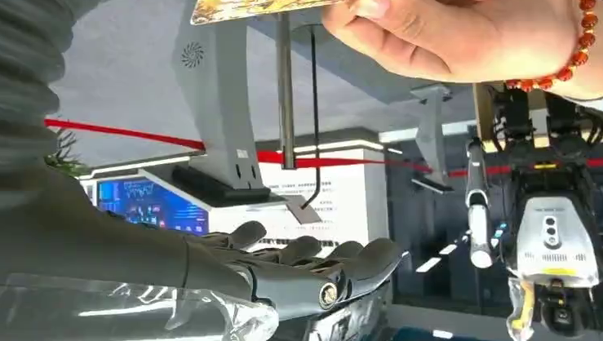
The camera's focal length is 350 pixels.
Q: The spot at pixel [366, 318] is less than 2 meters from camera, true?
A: No
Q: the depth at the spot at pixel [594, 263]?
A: 1.46 meters
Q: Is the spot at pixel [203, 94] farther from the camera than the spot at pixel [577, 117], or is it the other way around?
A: The spot at pixel [577, 117]
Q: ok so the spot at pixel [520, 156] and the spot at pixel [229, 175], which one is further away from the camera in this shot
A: The spot at pixel [520, 156]
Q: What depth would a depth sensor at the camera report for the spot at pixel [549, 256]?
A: 1.54 meters
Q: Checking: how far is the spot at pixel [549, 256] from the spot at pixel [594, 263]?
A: 0.15 meters
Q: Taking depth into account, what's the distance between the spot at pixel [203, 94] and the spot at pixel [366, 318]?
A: 2.92 meters
